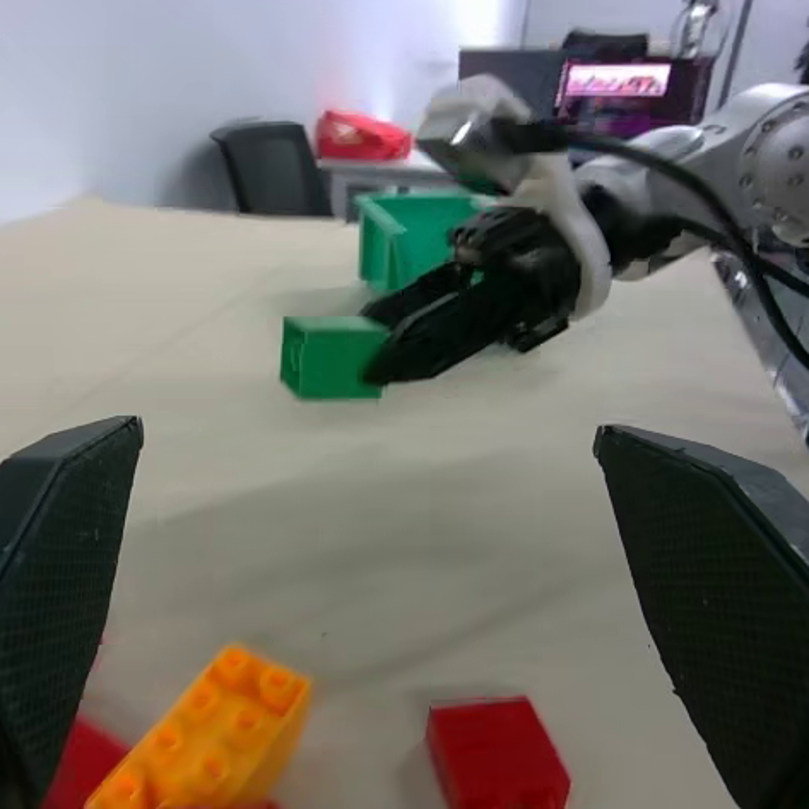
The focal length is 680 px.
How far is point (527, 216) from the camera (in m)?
0.29
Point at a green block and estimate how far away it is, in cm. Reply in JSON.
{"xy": [327, 354], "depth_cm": 27.4}
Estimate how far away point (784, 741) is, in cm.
6.2
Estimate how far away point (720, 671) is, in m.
0.07
